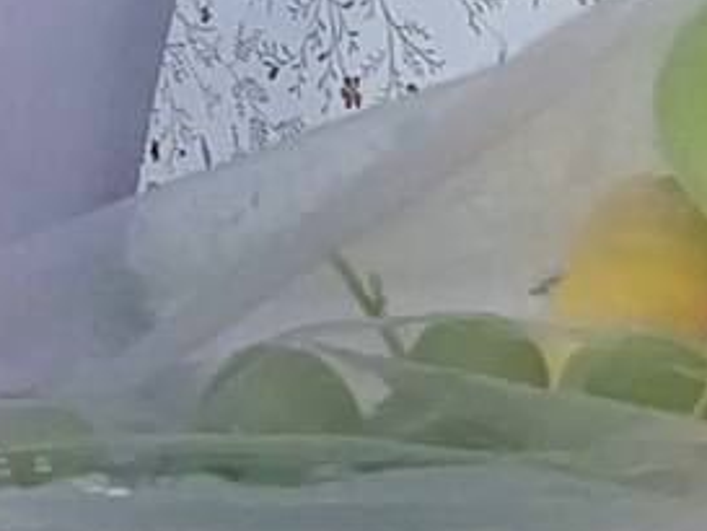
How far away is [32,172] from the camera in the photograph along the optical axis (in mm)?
678

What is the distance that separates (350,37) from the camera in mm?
458

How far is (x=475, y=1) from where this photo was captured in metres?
0.38

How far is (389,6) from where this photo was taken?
1.408ft

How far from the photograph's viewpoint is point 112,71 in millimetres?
674

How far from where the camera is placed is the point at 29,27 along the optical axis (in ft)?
2.03

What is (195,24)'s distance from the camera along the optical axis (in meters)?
0.60

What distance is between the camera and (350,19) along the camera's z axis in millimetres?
456

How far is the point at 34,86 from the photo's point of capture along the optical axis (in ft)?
2.12
